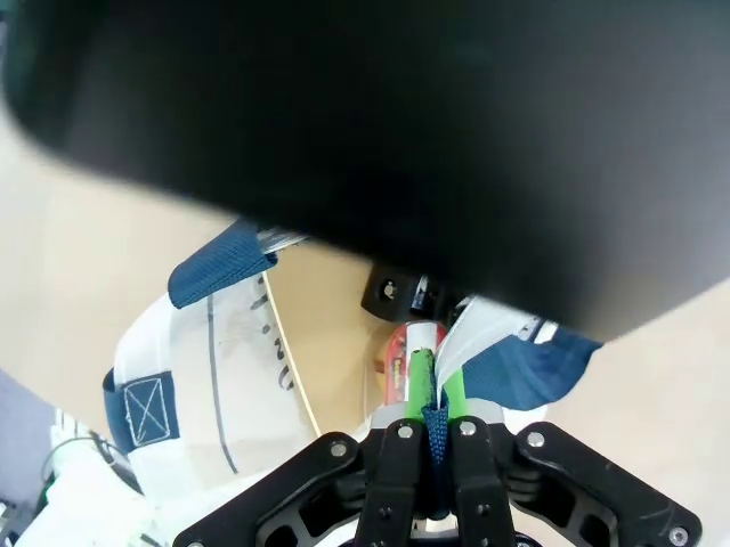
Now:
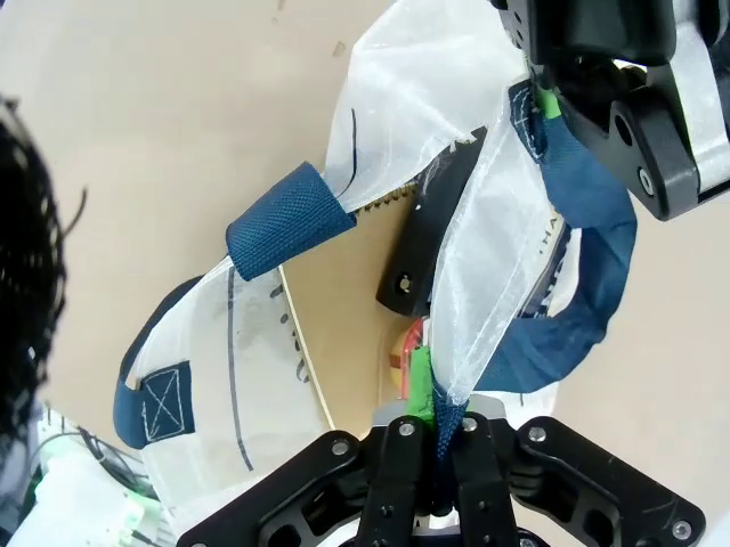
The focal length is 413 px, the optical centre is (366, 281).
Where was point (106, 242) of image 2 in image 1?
[113, 260]
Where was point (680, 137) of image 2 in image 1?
moved
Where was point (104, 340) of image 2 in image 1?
[114, 352]
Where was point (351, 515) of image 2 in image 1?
on the gripper
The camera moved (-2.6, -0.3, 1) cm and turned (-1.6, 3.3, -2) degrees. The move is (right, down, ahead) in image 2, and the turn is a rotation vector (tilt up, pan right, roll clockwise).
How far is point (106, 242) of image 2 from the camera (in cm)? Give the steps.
Same point in image 1: (113, 260)
Lens distortion: too large to triangulate
Depth by eye ≈ 29.0 cm
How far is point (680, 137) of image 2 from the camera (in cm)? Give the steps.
Same point in image 1: it moved, so can't triangulate
Depth by eye ≈ 7.4 cm
